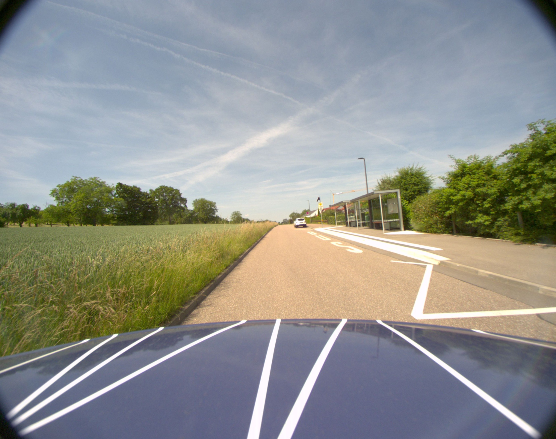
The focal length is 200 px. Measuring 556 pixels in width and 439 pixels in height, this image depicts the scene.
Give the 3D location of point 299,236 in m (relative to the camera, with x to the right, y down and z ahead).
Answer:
(1.84, 1.35, 17.64)

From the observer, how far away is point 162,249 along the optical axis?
6.18 meters

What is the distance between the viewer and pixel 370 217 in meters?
16.1

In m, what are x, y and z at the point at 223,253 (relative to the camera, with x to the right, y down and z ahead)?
(-1.94, 1.12, 6.80)

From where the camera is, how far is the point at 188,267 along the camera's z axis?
419 cm

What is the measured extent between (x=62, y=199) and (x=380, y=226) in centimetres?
7011

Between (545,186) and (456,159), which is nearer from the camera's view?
(545,186)

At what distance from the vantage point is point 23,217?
65.4 meters

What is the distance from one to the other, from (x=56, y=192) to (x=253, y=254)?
221ft

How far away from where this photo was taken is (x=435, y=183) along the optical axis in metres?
13.4

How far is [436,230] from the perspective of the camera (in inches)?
379

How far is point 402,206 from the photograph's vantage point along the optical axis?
1275cm

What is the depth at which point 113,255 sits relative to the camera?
15.3 ft

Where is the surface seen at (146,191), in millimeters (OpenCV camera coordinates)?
(-41753, -9337, 61345)

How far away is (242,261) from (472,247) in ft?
27.7

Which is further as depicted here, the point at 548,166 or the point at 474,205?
the point at 474,205

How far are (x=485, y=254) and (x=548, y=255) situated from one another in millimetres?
1273

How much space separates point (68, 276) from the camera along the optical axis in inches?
110

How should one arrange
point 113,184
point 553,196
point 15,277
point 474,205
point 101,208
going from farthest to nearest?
point 113,184 → point 101,208 → point 474,205 → point 553,196 → point 15,277

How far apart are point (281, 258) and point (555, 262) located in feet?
24.7

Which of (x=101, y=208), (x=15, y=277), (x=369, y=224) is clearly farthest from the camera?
(x=101, y=208)

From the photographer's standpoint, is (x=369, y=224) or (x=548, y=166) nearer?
(x=548, y=166)

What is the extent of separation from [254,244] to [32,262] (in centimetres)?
932
